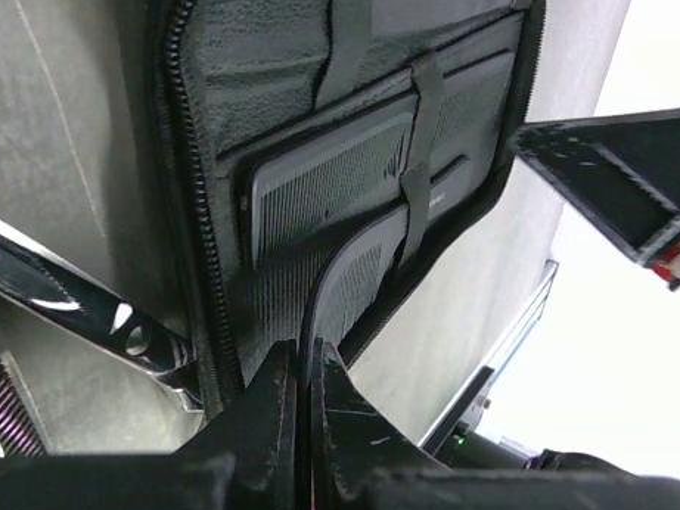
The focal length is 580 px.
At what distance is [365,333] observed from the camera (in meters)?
0.20

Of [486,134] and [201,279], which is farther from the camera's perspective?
[486,134]

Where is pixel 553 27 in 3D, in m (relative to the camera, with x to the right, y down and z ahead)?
(0.119, -0.127, 0.335)

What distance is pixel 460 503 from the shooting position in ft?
0.10

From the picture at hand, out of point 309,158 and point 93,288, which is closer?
point 93,288

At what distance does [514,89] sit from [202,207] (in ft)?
0.67

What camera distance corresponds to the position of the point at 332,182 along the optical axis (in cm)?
15.7

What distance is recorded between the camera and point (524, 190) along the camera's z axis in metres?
0.41

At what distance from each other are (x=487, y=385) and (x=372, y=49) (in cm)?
41.9

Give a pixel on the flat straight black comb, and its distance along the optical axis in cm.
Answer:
(323, 193), 15.5 cm

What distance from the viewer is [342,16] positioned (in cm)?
13.9

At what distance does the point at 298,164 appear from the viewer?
0.454 ft

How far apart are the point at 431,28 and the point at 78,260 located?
0.13 meters

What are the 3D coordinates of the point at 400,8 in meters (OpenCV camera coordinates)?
(0.016, -0.067, 0.161)

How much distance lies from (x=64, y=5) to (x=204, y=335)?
7.1 cm

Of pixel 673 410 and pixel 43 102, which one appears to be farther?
pixel 673 410

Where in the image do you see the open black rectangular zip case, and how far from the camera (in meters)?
(266,61), 0.122 meters

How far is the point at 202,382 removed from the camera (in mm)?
138

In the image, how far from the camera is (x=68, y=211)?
105 millimetres
